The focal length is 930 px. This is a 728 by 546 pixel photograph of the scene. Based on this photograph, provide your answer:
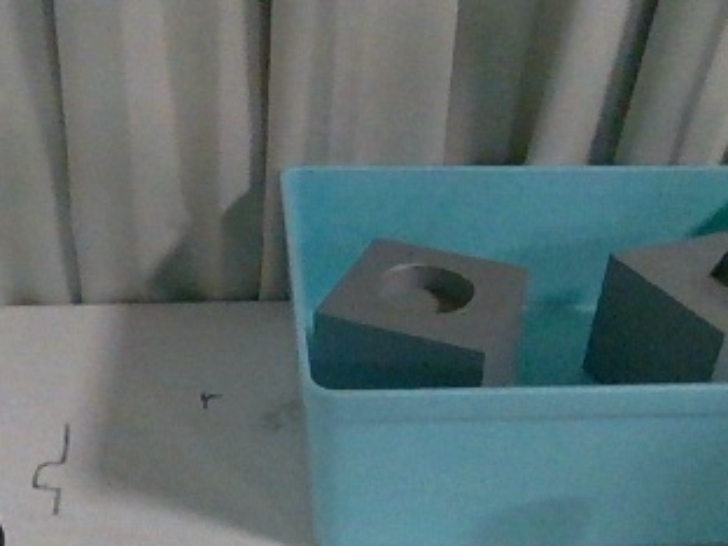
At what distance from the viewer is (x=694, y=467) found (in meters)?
0.423

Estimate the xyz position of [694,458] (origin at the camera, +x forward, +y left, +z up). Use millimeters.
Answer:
(420, -144, -82)

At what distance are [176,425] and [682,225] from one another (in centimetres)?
35.1

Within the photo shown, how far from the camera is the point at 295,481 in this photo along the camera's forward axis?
0.478 meters

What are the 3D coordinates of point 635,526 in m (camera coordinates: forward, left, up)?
(0.442, -0.126, -0.118)

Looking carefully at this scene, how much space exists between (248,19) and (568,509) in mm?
313

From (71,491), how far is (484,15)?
35.6 cm

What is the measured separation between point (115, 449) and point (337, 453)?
0.517 ft

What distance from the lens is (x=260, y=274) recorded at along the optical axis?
624 mm

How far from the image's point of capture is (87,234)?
0.583 metres

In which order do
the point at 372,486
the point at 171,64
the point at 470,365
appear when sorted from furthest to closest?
the point at 171,64, the point at 470,365, the point at 372,486

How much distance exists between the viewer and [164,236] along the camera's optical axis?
1.948 ft

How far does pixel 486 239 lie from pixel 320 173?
118 millimetres

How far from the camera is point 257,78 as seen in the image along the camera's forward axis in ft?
1.802

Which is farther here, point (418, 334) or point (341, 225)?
point (341, 225)

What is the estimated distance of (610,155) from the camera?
0.627 metres

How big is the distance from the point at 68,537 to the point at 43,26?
28.3cm

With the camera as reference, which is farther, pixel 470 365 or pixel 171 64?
pixel 171 64

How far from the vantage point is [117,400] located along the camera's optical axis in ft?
1.726

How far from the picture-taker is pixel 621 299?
1.759ft

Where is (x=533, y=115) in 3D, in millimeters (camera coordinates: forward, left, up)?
(599, -104, 98)

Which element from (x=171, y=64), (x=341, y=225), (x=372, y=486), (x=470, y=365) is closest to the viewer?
(x=372, y=486)

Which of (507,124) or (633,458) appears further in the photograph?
(507,124)
